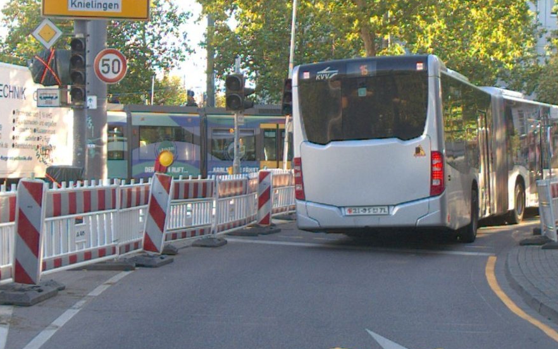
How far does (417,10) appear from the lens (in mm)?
35381

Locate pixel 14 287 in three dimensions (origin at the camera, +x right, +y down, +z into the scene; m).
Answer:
(-2.72, 1.11, 10.44)

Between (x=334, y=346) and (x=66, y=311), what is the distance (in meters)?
2.75

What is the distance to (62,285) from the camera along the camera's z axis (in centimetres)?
1081

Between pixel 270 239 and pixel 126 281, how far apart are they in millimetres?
6878

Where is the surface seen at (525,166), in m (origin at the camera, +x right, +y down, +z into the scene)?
(6.02, -0.18, 25.19)

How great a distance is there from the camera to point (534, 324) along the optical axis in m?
9.84

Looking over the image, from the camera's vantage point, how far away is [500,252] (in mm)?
17359

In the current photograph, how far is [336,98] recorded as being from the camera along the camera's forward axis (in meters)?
16.4

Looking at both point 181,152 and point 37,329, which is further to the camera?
point 181,152

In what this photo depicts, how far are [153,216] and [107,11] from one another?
5.36 meters

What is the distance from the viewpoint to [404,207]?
52.5 ft

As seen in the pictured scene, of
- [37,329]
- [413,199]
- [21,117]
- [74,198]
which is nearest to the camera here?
[37,329]

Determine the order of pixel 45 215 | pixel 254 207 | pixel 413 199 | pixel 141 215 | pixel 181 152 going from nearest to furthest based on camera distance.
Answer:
pixel 45 215 < pixel 141 215 < pixel 413 199 < pixel 254 207 < pixel 181 152

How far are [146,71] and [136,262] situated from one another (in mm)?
61006

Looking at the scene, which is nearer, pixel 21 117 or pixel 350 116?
pixel 350 116

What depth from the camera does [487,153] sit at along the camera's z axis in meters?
21.4

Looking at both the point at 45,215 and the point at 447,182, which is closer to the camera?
the point at 45,215

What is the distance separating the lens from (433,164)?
52.2 feet

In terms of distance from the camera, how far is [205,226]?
17028 millimetres

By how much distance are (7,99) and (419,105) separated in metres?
11.2

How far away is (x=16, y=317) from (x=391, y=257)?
793 centimetres

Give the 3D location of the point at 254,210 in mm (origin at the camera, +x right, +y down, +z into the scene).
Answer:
(-483, 671, 20250)
